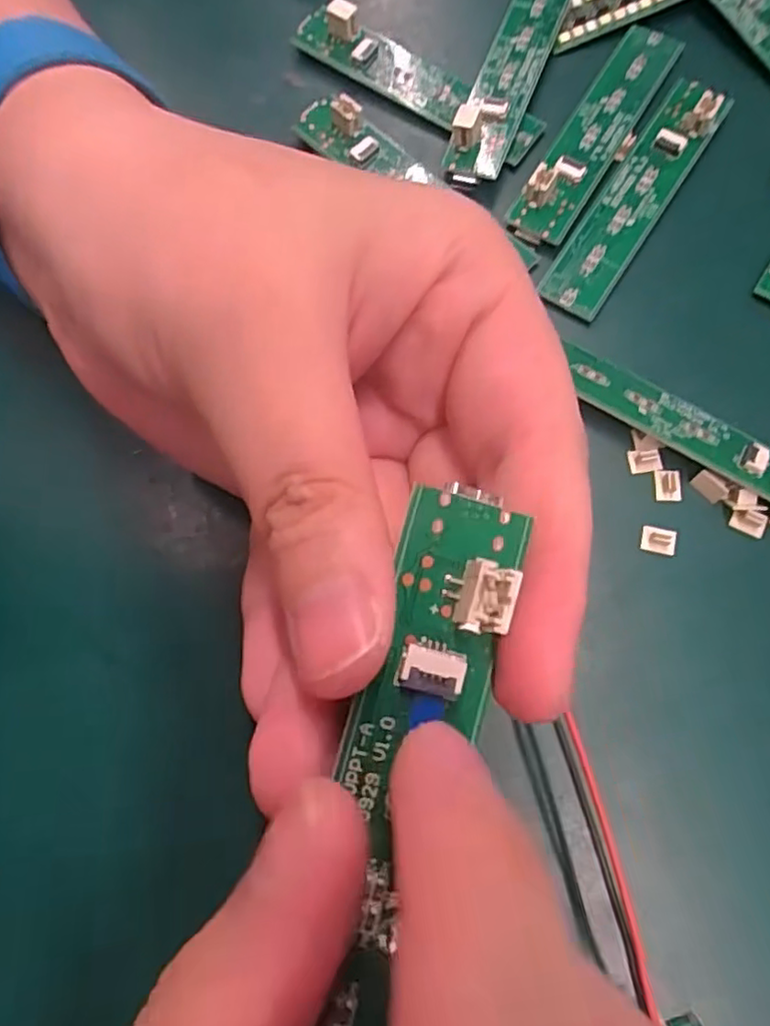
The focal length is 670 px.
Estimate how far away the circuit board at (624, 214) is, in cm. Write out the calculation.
Edge pixels: (705, 88), (561, 310)
Physical size ≈ 7.2 cm
Size in the image = √((705 − 561)² + (310 − 88)²) = 265 px
Depth = focal length × physical size / size in the image = 670 × 7.2 / 265 = 18.2 cm
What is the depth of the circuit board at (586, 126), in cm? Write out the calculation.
Edge pixels: (657, 30), (525, 240)
Physical size ≈ 7.0 cm
Size in the image = √((657 − 525)² + (240 − 30)²) = 248 px
Depth = focal length × physical size / size in the image = 670 × 7.0 / 248 = 18.9 cm
